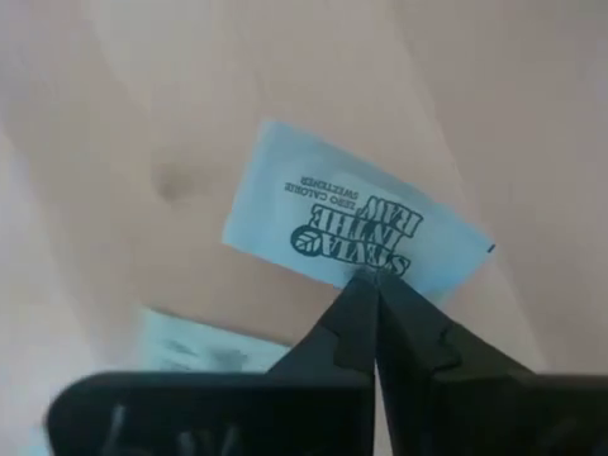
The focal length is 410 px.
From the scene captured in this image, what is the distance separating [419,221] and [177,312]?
84 mm

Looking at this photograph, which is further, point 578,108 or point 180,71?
point 180,71

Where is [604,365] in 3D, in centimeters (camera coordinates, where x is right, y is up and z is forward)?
(8.7, -4.0, 11.1)

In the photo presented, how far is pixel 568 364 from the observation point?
0.114 meters

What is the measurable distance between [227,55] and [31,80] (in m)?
0.071

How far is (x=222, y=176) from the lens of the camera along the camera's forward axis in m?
0.133

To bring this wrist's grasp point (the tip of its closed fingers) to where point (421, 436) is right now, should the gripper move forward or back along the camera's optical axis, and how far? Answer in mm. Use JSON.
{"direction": "back", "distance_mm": 41}

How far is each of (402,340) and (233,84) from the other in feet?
0.312

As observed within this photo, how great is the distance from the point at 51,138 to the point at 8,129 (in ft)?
0.057

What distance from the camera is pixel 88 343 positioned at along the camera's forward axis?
146mm

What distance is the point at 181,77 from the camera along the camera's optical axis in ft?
0.438

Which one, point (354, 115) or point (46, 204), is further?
point (46, 204)

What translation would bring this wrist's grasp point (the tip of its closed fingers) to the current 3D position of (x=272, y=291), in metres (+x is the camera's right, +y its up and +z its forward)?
(-0.027, -0.003, 0.023)

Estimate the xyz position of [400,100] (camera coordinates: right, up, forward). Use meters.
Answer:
(0.029, 0.038, 0.119)

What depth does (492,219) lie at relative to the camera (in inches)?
4.56

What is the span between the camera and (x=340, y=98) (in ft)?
0.404

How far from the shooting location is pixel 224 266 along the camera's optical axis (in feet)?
0.440

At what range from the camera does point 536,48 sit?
111 mm

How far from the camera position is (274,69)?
0.127 meters

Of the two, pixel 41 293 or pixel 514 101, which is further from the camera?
pixel 41 293

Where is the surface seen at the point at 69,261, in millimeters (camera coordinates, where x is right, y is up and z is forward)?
(-81, -12, 146)

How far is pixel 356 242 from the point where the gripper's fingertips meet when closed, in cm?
1.8

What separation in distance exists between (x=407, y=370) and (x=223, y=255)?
0.077 metres

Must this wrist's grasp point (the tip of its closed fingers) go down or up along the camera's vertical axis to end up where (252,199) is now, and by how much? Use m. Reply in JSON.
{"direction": "up", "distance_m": 0.026}
